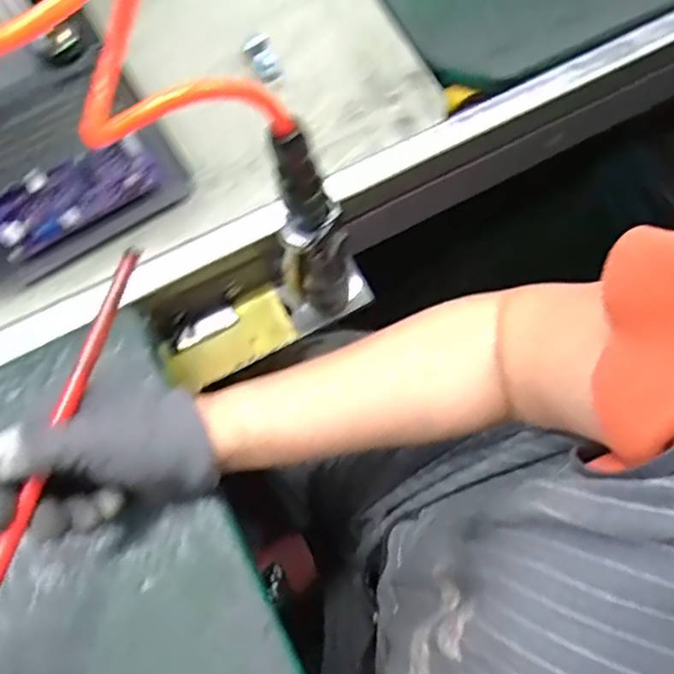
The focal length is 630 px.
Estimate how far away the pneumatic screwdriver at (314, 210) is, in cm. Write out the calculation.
Opposite edges: (300, 126), (318, 312)
Actual span across the line of sight ≈ 12.0 cm
Span in pixels = √((318 - 300)² + (312 - 126)²) = 187 px
Depth = focal length · actual span / span in pixels = 630 · 12.0 / 187 = 40.4 cm
